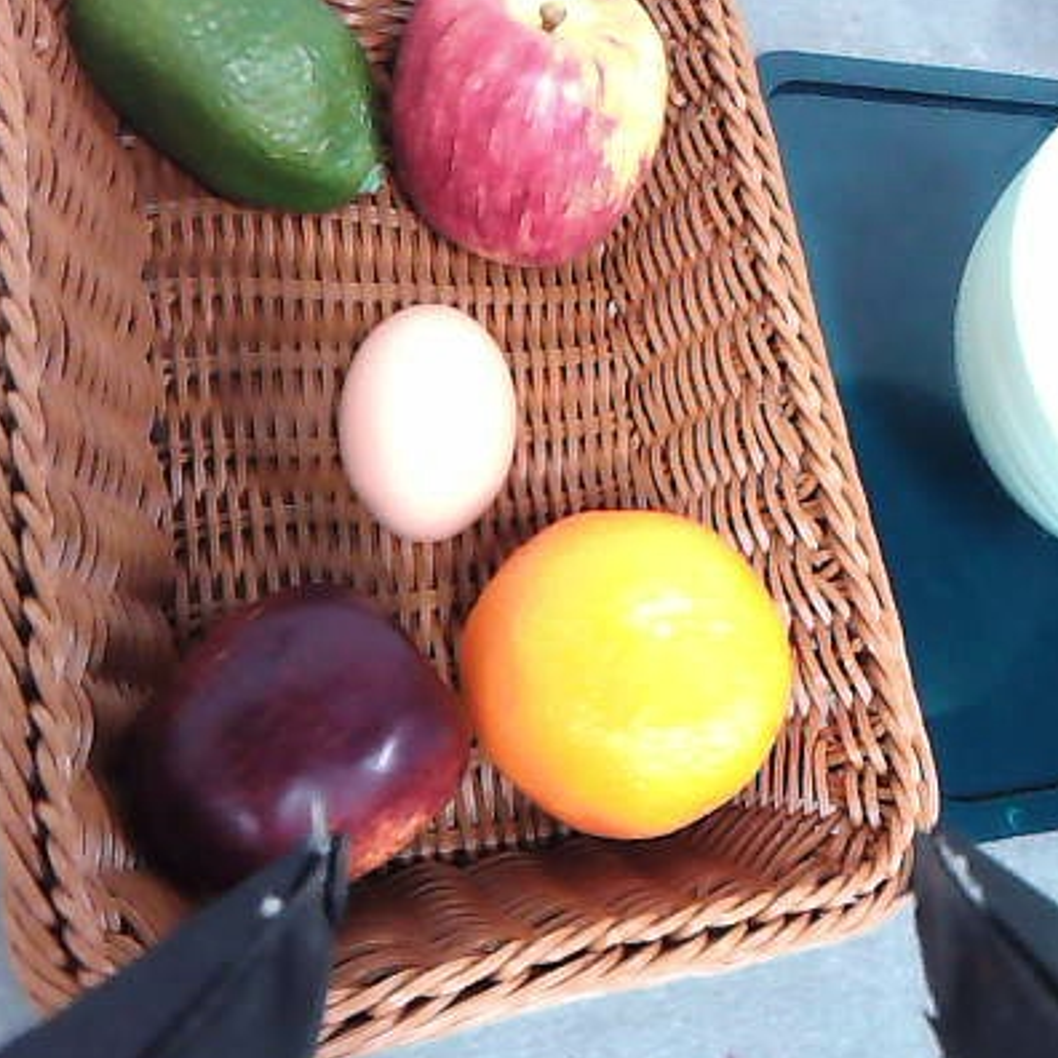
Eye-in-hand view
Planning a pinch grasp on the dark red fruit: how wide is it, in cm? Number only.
6
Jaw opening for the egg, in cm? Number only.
4
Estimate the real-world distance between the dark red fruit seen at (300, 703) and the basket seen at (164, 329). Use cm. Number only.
13
